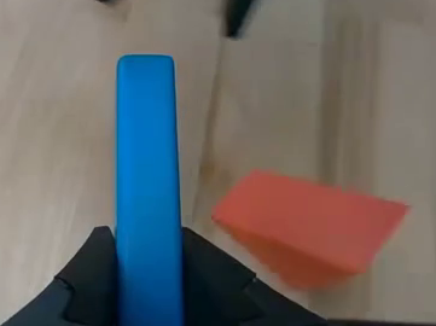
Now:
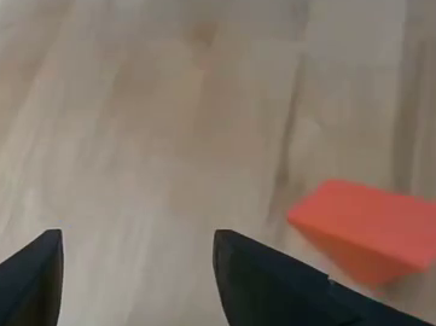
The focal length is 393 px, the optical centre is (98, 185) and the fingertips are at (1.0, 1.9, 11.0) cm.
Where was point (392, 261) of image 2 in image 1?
[324, 265]
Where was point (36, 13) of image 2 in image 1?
out of view
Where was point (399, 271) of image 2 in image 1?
[330, 276]
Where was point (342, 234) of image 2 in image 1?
[269, 234]
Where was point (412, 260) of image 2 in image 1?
[344, 264]
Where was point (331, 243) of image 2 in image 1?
[259, 244]
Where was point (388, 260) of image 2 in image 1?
[319, 263]
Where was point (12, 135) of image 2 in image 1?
out of view
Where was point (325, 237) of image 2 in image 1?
[252, 237]
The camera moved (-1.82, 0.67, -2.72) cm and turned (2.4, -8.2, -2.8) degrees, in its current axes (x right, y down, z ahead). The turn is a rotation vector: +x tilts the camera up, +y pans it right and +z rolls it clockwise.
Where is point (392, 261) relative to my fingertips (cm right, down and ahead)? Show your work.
Match in image 1: (324, 265)
Lens distortion: small
Corrected for the turn = (324, 265) rotated by (-2.4, 8.2, 2.8) degrees = (404, 305)
Parallax in y = 305 - 261 = 44 px
Pixels from centre = 305 - 185 = 120 px
Depth = (focal length × move down - pixels from centre × move ahead) / parallax = (393 × 0.67 - 120 × (-2.72)) / 44 = (263.31 - (-326.4)) / 44 = 589.71 / 44 = 13.4 cm
Right of the camera ≈ 10.2 cm
Down from the camera ≈ 2.6 cm
From the fingertips = (right, down, depth) - fingertips = (10.2, 2.6, 13.4) - (1.0, 1.9, 11.0) = (9.2, 0.7, 2.4) cm
Between the fingers? no
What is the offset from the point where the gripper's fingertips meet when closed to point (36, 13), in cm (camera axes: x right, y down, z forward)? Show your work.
Match in image 1: out of view, so can't triangulate
Estimated depth ≈ 25.1 cm
Right of the camera = (x - centre x) × depth / focal length = (36 - 98) × 25.1 / 393 = -4.0 cm
Down from the camera = (y - centre y) × depth / focal length = (13 - 185) × 25.1 / 393 = -11.0 cm
From the fingertips = (right, down, depth) - fingertips = (-4.0, -11.0, 25.1) - (1.0, 1.9, 11.0) = (-5.0, -12.9, 14.1) cm
Between the fingers? no
